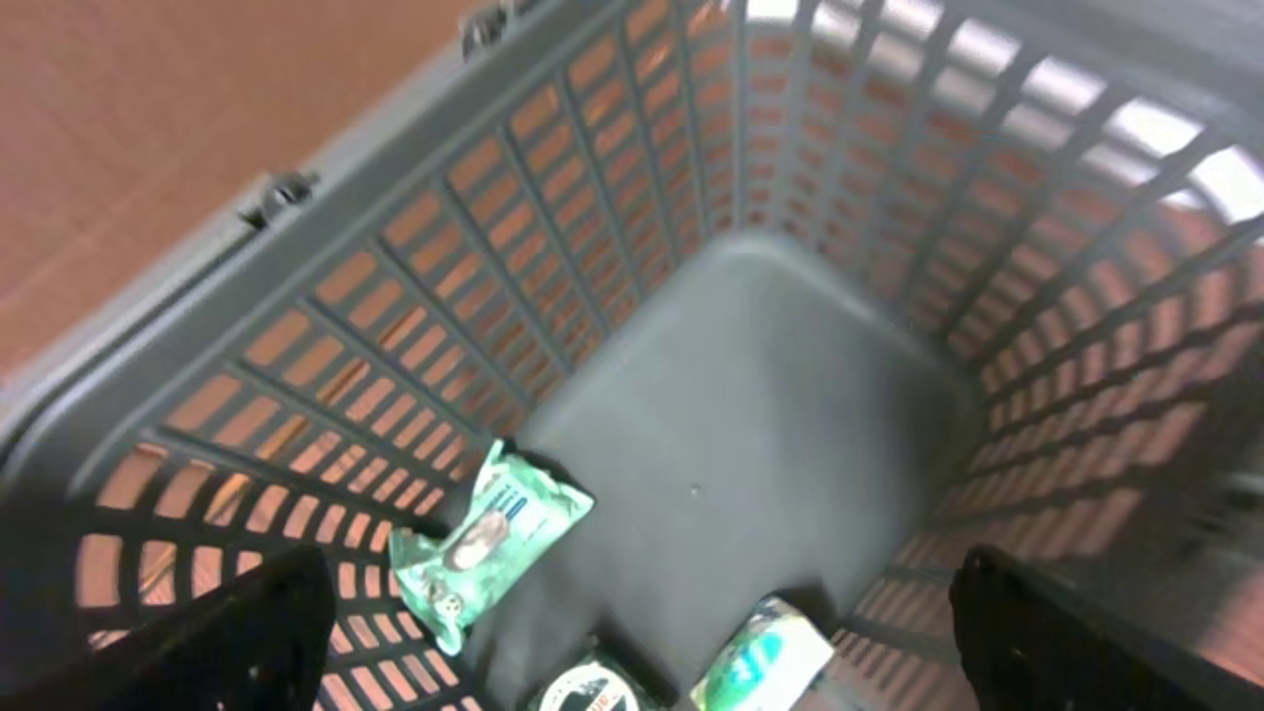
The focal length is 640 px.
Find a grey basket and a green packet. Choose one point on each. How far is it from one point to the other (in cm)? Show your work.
Grey basket: pixel (937, 364), depth ≈ 41.7 cm
Green packet: pixel (459, 571), depth ≈ 38.4 cm
Offset across the image ≈ 32.7 cm
Depth offset = 41.7 - 38.4 = 3.3 cm
Total distance = √(offset across the image² + depth offset²) = √(32.7² + 3.3²) = 32.9 cm
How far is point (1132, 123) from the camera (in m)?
0.241
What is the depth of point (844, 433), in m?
0.413
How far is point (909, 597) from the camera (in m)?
0.304
